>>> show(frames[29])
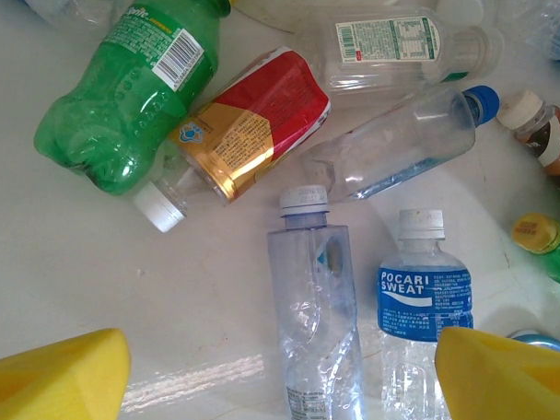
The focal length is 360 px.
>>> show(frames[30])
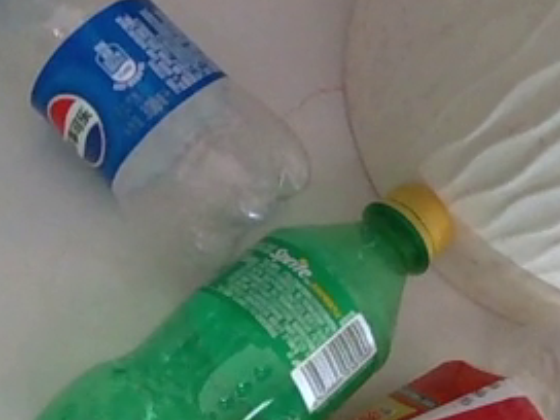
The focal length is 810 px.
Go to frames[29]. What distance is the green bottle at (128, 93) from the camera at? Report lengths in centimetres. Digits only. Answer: 19.2
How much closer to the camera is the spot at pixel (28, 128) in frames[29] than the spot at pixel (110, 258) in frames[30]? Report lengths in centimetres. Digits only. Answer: 7.2
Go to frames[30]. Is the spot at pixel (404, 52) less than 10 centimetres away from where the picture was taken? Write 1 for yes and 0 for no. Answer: 0
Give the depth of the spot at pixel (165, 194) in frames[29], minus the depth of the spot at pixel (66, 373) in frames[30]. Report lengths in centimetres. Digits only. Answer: -7.5
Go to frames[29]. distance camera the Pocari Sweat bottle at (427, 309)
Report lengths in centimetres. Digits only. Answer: 23.4
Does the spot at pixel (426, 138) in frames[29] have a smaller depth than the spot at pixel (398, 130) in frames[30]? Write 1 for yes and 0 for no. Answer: 1
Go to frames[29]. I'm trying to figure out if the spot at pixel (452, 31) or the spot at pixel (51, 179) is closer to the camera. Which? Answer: spot at pixel (51, 179)
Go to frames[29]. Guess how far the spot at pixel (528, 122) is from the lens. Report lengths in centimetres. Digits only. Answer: 30.7
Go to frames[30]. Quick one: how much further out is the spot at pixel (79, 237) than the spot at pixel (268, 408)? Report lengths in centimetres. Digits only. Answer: 5.5
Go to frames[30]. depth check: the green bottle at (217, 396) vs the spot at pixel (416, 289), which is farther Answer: spot at pixel (416, 289)
